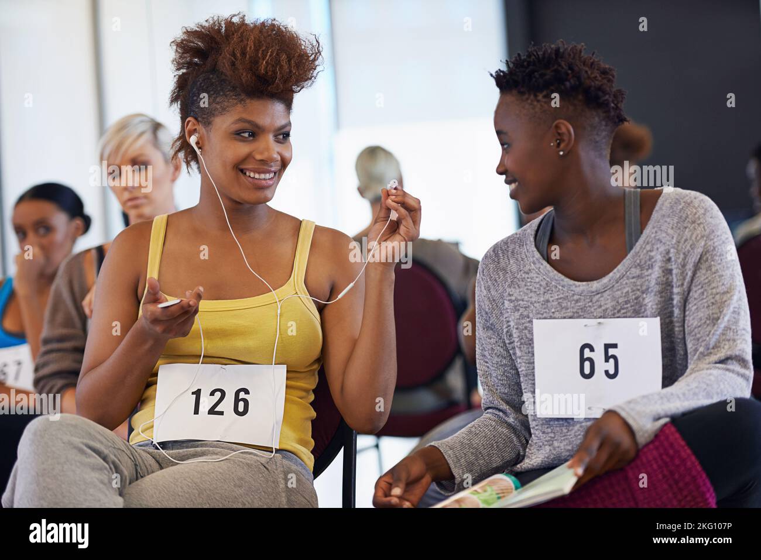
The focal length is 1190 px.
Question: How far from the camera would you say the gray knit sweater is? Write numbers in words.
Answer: one hundred ninety centimetres

